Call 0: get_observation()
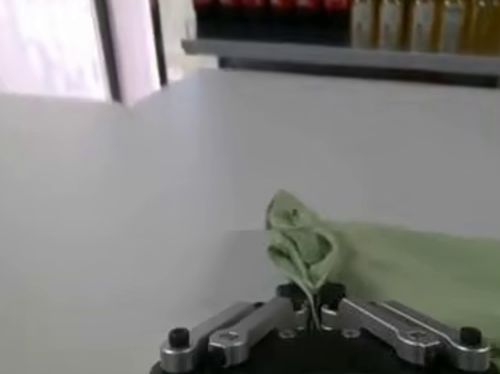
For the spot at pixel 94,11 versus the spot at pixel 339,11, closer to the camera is the spot at pixel 339,11.
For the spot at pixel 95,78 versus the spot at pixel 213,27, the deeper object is the spot at pixel 95,78.
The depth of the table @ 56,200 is 37 cm.
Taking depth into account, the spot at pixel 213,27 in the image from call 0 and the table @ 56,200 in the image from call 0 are 96 cm apart.
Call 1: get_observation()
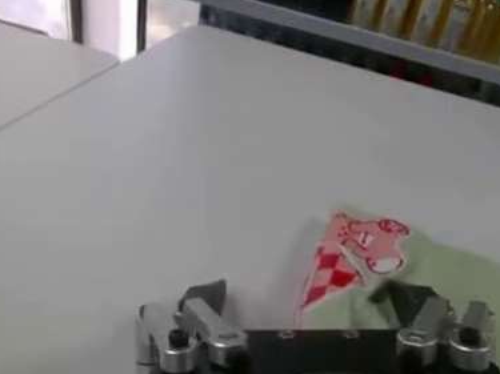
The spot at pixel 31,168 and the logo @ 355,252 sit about 22 cm from each other.
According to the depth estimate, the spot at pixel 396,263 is 27 cm from the camera.
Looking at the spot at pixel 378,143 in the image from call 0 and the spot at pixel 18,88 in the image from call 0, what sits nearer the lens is the spot at pixel 378,143 in the image from call 0.
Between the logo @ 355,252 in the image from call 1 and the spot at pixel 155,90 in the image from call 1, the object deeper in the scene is the spot at pixel 155,90 in the image from call 1.
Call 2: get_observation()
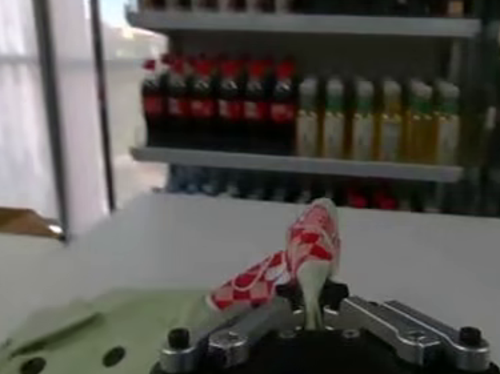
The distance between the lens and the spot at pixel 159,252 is 52 cm.
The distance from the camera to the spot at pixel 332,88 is 112 cm.
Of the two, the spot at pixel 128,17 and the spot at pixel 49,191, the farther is the spot at pixel 49,191.
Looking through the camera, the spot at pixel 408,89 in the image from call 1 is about 55 cm away.
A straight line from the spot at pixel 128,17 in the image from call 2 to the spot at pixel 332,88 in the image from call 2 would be 57 cm long.
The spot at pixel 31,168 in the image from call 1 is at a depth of 31 cm.
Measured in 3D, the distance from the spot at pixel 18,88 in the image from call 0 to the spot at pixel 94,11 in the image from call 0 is 70 cm.
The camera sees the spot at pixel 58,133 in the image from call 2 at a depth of 200 cm.
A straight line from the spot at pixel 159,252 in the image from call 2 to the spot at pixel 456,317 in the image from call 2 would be 32 cm long.
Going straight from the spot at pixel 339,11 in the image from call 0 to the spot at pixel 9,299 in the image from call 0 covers 103 cm.
